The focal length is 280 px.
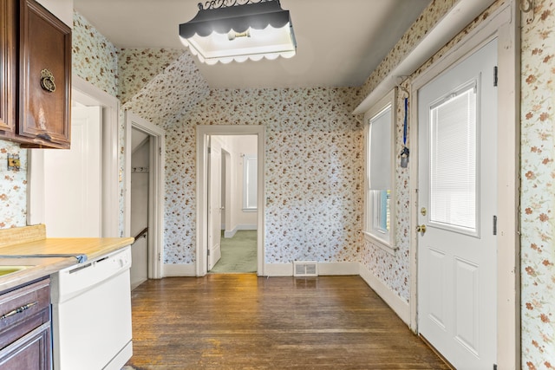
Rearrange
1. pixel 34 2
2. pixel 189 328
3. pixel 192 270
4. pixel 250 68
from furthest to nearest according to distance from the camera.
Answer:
pixel 192 270 → pixel 250 68 → pixel 189 328 → pixel 34 2

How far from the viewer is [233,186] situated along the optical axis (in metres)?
7.79

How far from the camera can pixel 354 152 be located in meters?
3.86

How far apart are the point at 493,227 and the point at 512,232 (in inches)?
6.0

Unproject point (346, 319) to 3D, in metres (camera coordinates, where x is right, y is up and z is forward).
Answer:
(0.64, -1.25, 2.59)

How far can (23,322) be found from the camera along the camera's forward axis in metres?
1.14

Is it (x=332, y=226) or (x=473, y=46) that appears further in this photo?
(x=332, y=226)

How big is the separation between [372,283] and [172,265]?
2.63m

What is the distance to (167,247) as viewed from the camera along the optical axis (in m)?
3.83

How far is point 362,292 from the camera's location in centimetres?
325

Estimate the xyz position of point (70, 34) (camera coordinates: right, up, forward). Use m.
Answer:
(-1.35, 0.98, 1.82)

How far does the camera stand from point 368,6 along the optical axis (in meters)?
2.12

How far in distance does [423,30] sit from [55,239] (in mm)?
3038

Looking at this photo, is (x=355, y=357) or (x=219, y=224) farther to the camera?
(x=219, y=224)

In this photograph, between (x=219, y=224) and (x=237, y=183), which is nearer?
(x=219, y=224)

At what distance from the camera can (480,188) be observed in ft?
5.35

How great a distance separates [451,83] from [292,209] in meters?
2.43

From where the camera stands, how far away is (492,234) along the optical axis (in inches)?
60.4

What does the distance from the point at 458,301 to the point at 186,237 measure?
3.15 meters

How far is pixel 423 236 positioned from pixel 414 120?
0.97 m

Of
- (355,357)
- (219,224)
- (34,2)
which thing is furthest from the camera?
(219,224)

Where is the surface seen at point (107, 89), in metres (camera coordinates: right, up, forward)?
(-1.62, 0.91, 2.65)

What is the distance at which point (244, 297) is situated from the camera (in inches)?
122
